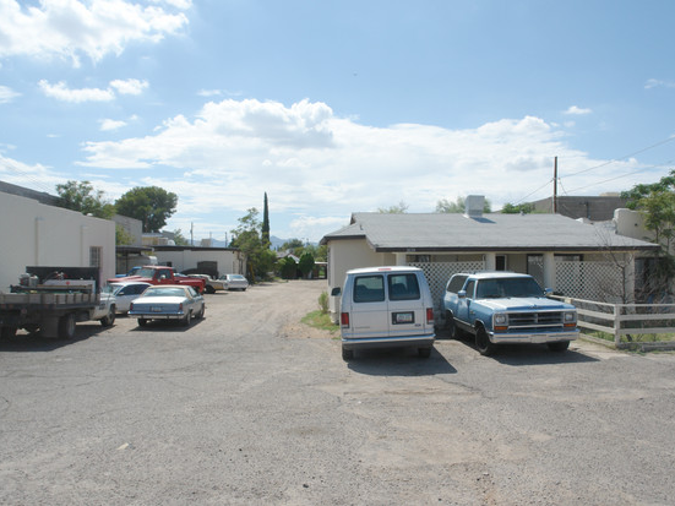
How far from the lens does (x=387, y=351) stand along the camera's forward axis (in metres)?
12.1

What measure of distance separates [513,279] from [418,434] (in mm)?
7254

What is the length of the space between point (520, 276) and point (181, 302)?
416 inches

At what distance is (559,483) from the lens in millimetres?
4585

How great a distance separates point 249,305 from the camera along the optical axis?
84.8 feet

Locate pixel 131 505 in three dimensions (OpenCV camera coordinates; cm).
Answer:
(-167, 205, 426)

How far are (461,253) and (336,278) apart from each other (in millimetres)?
4624

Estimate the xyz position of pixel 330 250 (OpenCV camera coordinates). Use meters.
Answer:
(-0.27, -0.09, 19.38)

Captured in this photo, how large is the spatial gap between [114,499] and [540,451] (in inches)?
162

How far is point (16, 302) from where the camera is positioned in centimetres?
1271

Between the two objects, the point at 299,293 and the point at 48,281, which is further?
the point at 299,293

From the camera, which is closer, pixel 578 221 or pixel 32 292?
pixel 32 292

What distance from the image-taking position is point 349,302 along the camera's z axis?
414 inches

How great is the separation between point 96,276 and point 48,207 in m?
5.36

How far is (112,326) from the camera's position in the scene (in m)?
17.1

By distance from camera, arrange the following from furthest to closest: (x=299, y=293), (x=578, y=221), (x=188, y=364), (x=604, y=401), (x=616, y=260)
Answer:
(x=299, y=293) > (x=578, y=221) > (x=616, y=260) > (x=188, y=364) > (x=604, y=401)

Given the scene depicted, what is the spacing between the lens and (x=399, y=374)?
375 inches

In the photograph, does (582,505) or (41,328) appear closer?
(582,505)

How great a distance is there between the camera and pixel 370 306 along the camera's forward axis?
10.4m

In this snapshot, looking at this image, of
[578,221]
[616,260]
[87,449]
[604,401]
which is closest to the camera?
[87,449]

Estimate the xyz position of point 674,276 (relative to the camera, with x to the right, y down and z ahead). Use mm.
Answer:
(12368, 858, 18506)

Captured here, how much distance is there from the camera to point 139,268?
89.6 ft

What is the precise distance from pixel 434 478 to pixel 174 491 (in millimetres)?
2315
